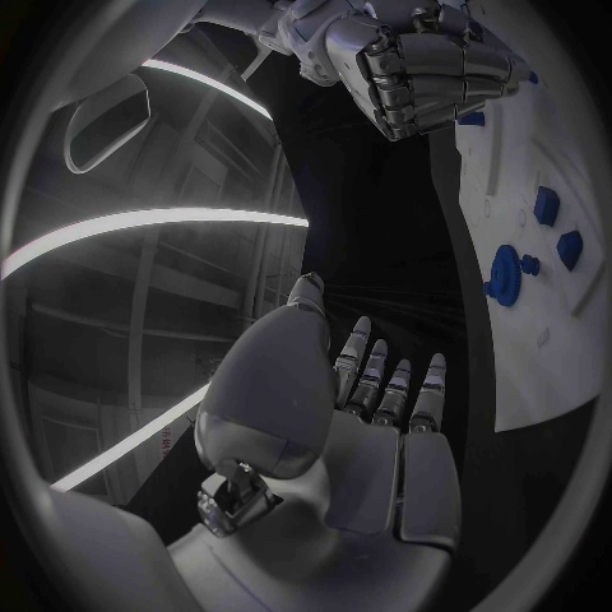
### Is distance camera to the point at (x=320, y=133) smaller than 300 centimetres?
yes

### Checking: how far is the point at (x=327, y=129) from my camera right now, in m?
1.067 metres

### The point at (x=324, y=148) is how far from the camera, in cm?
118.4 centimetres

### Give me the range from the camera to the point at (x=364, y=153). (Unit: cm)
105.3 centimetres

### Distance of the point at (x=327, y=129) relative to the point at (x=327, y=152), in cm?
15.7 centimetres

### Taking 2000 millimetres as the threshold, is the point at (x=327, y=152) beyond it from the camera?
no

